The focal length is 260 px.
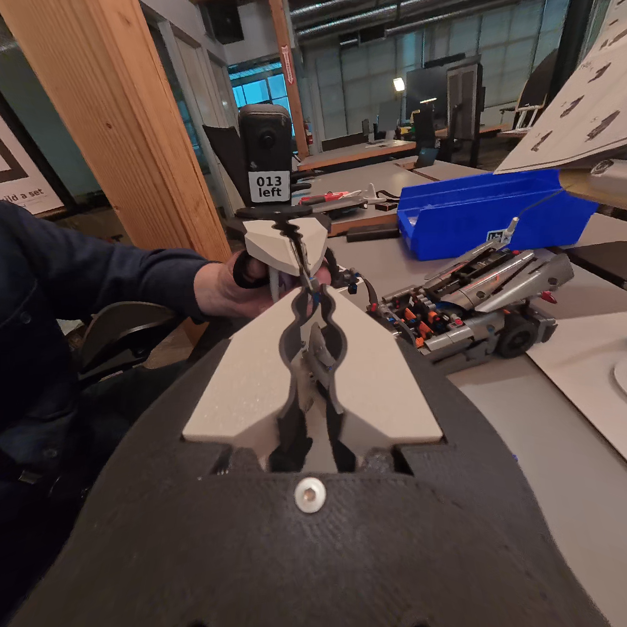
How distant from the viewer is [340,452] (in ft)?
0.792

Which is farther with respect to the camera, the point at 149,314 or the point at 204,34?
the point at 204,34

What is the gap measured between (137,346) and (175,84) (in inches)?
190.34

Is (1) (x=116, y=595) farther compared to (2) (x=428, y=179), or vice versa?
(2) (x=428, y=179)

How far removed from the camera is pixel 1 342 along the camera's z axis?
254mm

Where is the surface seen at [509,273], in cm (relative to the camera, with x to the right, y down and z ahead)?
(20.7, -4.2, 27.7)

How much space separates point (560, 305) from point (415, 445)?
0.416 metres

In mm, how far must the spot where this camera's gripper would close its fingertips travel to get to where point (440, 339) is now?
179

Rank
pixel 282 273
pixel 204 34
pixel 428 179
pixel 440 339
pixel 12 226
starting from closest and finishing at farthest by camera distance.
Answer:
pixel 282 273 → pixel 440 339 → pixel 12 226 → pixel 428 179 → pixel 204 34

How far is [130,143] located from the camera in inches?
21.51

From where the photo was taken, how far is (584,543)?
166mm

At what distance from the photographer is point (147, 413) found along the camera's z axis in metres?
0.068

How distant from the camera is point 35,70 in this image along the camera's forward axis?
489 mm

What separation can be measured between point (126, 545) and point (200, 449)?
0.019 meters

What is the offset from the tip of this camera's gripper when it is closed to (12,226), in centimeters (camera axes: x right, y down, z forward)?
(-33.6, -8.2, 14.1)

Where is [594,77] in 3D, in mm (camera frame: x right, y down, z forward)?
(299, -252, 280)

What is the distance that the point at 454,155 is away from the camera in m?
4.679

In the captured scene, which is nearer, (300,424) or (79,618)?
(79,618)

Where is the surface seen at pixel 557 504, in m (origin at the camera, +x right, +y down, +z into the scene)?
(0.171, 0.134, 0.184)

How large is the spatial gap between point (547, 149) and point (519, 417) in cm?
28.4

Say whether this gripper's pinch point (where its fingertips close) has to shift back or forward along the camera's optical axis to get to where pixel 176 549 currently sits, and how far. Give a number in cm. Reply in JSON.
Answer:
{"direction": "back", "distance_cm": 11.0}

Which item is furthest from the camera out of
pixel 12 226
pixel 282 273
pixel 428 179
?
pixel 428 179

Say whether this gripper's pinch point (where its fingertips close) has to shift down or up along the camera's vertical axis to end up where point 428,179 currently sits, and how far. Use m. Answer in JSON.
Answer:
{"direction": "up", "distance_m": 0.506}

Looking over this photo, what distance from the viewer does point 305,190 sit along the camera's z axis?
130.9cm

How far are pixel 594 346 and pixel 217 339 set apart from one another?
45.7 cm

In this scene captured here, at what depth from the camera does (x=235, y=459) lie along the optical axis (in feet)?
0.190

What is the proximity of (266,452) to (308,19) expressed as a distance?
266.87 inches
